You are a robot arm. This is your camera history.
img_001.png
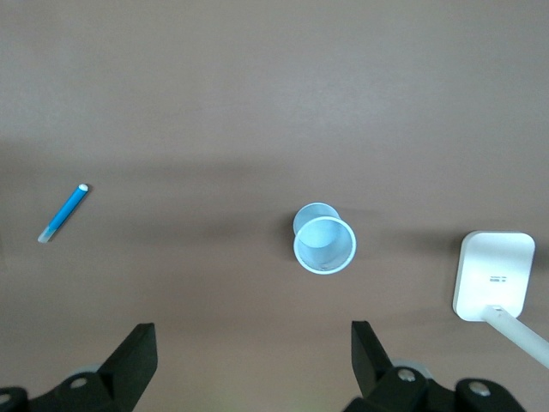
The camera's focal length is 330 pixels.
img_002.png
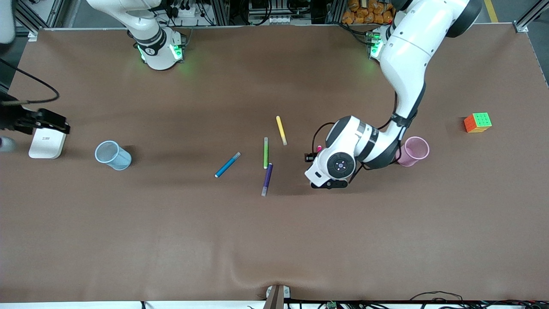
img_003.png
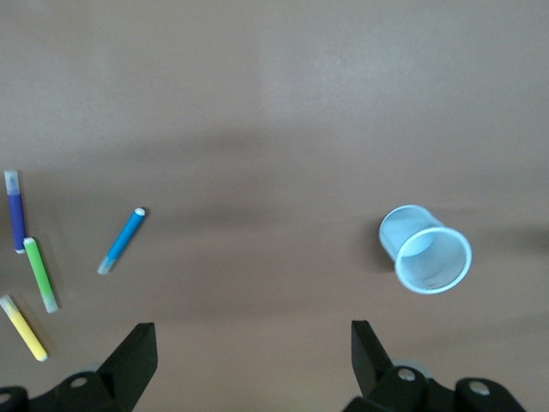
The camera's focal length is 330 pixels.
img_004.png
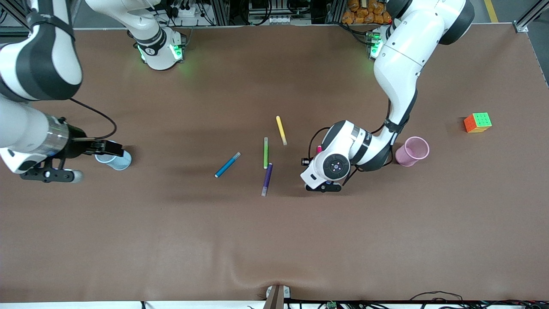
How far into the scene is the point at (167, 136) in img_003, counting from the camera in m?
Roughly 0.475 meters.

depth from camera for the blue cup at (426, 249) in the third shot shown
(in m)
The camera is 0.489 meters from the blue cup at (426, 249) in the third shot shown.

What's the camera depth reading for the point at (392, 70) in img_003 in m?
About 0.433 meters from the camera.

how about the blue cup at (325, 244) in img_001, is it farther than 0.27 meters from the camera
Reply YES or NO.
YES

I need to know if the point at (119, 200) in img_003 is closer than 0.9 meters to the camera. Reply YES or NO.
YES

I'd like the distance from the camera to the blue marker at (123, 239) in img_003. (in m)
Estimated at 0.509 meters.

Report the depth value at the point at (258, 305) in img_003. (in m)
It's about 0.544 meters away.

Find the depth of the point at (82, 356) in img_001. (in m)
It's 0.641 meters away.

